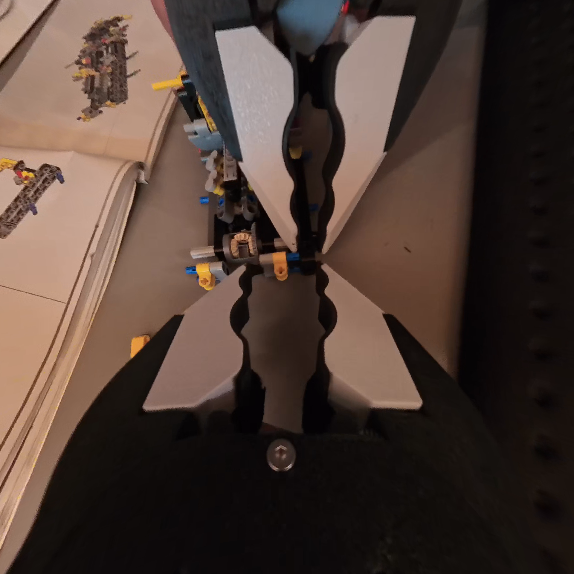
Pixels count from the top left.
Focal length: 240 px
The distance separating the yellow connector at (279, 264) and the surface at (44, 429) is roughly 17.7 centimeters.
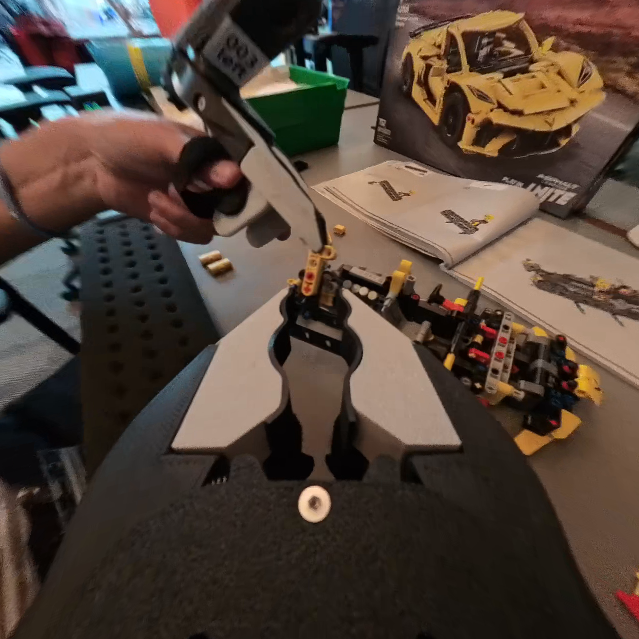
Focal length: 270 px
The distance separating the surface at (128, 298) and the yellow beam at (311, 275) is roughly 19.2 centimeters.
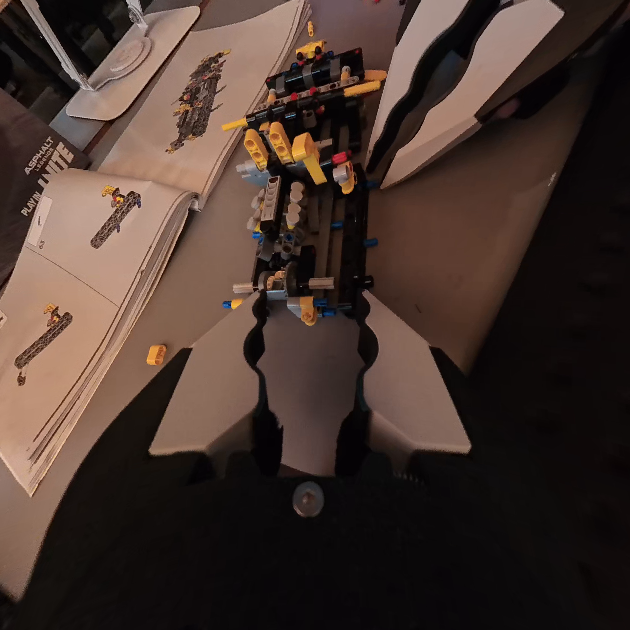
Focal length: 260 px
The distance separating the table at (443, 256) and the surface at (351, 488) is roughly 14.9 centimeters.
